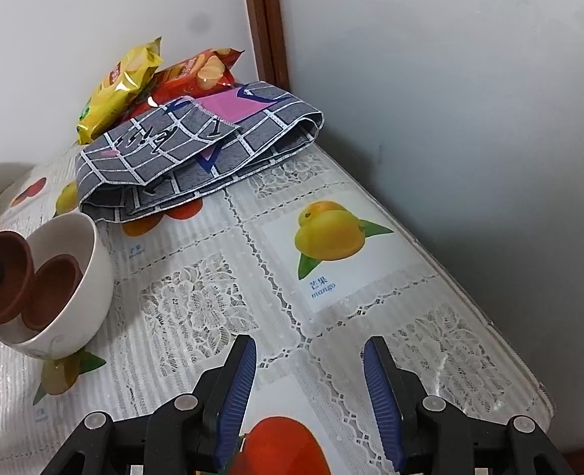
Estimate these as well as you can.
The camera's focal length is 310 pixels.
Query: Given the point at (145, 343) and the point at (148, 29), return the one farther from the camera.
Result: point at (148, 29)
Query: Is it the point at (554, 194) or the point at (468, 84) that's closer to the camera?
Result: point at (554, 194)
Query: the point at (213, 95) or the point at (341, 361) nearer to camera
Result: point at (341, 361)
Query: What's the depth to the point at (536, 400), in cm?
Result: 13.3
